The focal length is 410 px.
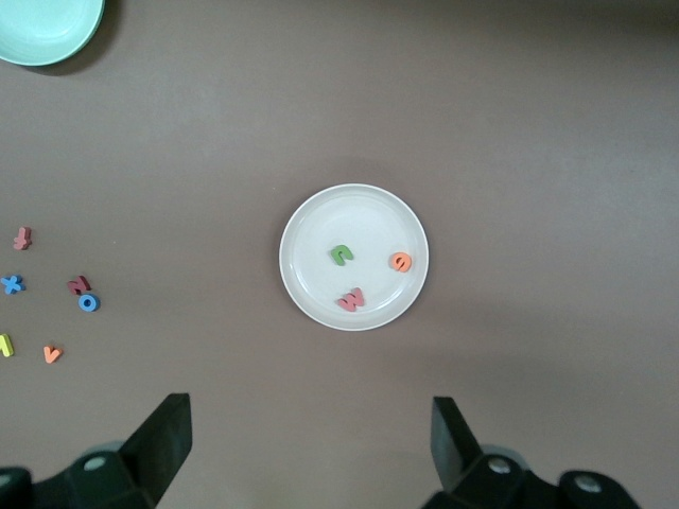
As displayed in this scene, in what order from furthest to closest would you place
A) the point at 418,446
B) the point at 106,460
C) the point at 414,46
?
the point at 418,446
the point at 414,46
the point at 106,460

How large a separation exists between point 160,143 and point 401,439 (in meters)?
0.544

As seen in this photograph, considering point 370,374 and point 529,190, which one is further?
point 370,374

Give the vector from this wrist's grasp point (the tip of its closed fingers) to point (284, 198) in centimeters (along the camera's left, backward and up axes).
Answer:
(6.7, -39.6, 13.8)

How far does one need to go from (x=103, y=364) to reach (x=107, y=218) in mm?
217

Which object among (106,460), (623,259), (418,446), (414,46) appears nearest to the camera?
(106,460)

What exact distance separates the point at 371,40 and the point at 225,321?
430 millimetres

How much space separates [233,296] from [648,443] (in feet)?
2.102

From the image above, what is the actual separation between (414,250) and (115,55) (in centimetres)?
47.3

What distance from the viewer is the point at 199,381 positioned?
605 millimetres

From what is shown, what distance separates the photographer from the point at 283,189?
1.830 ft

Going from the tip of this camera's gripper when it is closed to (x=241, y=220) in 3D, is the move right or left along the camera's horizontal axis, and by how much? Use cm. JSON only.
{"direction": "left", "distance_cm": 12.8}

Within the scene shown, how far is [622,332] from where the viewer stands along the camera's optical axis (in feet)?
1.882

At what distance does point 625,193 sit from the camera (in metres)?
0.546

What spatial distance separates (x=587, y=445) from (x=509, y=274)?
28.9 centimetres

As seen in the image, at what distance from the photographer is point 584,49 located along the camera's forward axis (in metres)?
0.521

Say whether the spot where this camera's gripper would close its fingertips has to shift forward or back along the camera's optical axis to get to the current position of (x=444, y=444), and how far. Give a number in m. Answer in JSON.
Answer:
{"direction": "back", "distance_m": 0.035}

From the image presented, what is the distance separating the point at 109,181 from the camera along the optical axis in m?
0.563

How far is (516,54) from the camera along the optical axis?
0.523 meters

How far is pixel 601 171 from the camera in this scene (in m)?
0.543

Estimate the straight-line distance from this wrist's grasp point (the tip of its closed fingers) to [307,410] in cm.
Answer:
47.6

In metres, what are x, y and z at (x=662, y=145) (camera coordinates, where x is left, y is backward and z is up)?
(-0.422, -0.536, 0.146)

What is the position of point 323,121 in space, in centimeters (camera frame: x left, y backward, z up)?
(2.5, -54.3, 17.8)

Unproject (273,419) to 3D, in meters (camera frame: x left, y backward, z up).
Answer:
(0.103, -0.611, -0.244)

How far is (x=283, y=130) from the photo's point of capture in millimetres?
546
